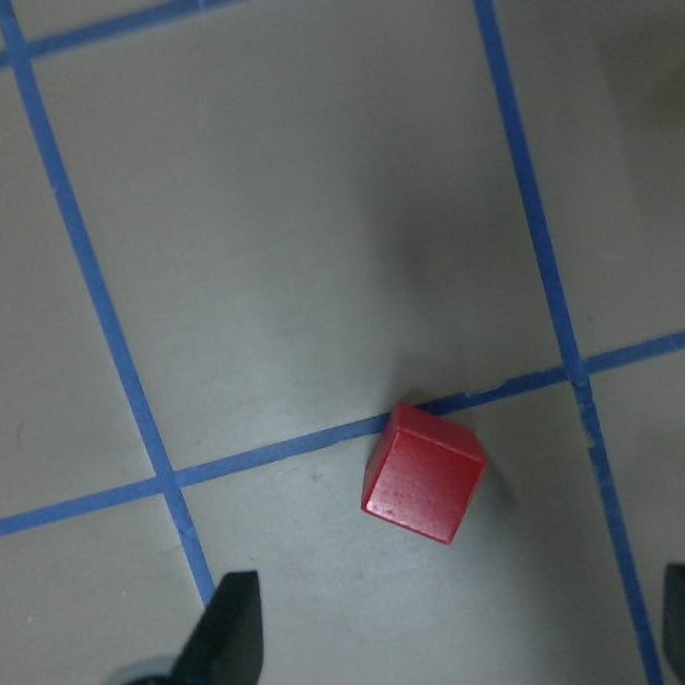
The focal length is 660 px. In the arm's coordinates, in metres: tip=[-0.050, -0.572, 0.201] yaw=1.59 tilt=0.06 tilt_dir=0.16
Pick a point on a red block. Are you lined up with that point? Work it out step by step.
Red block: pixel (425, 467)
Going straight down, the gripper lands at: (426, 388)
Error right in the image ≈ -0.003 m
Error up in the image ≈ -0.027 m
Image right, in the arm's axes = (cos(yaw), sin(yaw)) = (cos(1.59), sin(1.59)) = (-0.019, 1.000)
Image up, in the arm's axes = (-sin(yaw), cos(yaw)) = (-1.000, -0.019)
Move = error right × image right + error up × image up = -0.003 × (-0.019, 1.000) + (-0.027) × (-1.000, -0.019) = (0.027, -0.002) m
Goal = tip + move = (-0.050, -0.572) + (0.027, -0.002) = (-0.023, -0.574) m
Distance to move = √(0.027² + (-0.002)²) = 0.027 m
Lined up (within 0.02 m)? 0.027 ≥ 0.02, so no
